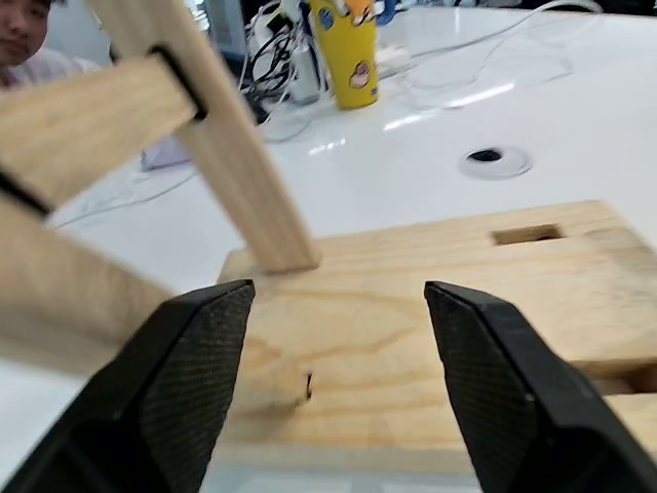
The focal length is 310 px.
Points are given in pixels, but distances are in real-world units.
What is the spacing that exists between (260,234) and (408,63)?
1.818 ft

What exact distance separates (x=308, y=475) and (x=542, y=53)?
0.63m

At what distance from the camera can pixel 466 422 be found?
0.240ft

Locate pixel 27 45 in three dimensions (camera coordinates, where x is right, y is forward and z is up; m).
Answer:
(-0.632, 0.616, 0.459)

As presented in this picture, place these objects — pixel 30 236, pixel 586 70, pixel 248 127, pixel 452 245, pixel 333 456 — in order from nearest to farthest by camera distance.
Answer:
pixel 30 236
pixel 333 456
pixel 248 127
pixel 452 245
pixel 586 70

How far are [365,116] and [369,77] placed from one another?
59 millimetres

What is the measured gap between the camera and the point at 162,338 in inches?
2.37

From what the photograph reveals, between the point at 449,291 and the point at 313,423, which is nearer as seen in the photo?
the point at 449,291

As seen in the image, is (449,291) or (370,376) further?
(370,376)

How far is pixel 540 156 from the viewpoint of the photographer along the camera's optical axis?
0.909ft

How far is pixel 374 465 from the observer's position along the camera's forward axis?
12.7 cm

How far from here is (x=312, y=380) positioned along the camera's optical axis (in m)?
0.14

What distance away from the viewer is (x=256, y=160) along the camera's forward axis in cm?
16.2

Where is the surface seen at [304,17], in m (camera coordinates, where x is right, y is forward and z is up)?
(-0.043, 0.436, 0.352)

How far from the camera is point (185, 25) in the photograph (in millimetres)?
124

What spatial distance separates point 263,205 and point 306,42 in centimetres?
41.1

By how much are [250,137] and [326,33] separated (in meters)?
0.37

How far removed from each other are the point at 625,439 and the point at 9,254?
117mm

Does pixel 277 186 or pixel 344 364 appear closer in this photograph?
pixel 344 364

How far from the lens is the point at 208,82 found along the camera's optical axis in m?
0.14

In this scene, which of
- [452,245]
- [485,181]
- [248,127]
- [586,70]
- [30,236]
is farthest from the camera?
[586,70]

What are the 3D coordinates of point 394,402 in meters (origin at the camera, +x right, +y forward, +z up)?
(0.025, 0.130, -0.055)

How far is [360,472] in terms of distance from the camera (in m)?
0.13
